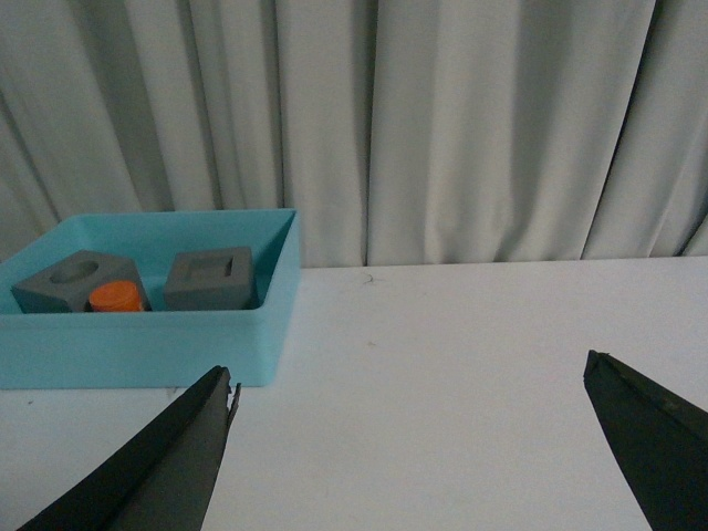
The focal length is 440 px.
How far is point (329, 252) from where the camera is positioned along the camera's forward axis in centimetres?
65.8

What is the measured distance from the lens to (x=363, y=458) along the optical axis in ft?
1.289

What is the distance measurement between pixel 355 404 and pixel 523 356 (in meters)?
0.203

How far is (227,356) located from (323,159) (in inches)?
11.08

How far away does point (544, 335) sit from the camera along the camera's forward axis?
1.738 feet

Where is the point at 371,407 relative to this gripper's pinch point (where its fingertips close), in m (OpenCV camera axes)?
(0.009, 0.115, 0.342)

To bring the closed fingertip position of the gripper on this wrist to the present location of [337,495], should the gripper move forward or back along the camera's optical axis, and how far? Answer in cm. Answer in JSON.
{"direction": "forward", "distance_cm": 26.4}

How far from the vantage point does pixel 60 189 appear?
1.915 ft

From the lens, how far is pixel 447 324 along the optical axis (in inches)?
21.75

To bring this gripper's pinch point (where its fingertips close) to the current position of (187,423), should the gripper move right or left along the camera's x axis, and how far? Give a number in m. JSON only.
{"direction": "left", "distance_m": 0.038}

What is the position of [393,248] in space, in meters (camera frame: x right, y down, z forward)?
(0.058, -0.033, 0.658)

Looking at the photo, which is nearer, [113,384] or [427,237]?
[113,384]

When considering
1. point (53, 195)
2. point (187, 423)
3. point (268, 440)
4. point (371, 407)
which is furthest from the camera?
point (53, 195)

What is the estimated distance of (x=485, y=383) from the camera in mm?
467

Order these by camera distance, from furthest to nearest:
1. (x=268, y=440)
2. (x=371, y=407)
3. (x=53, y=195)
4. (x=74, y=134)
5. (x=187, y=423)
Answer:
1. (x=53, y=195)
2. (x=74, y=134)
3. (x=371, y=407)
4. (x=268, y=440)
5. (x=187, y=423)

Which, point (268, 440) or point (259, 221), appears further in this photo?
point (259, 221)

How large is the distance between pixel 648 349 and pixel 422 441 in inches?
11.94

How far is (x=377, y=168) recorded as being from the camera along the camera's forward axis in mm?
579

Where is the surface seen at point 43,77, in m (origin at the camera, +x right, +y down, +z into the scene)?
(-0.359, -0.223, 0.504)

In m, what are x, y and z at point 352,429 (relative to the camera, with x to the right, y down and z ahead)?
(-0.002, 0.152, 0.420)

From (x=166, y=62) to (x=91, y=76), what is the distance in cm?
9.8

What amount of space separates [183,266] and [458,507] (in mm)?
380

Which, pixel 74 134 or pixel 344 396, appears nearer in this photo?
pixel 344 396

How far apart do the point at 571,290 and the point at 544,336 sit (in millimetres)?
122

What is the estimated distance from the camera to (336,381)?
475mm

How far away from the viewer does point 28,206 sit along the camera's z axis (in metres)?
0.610

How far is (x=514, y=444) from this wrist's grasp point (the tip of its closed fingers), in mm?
359
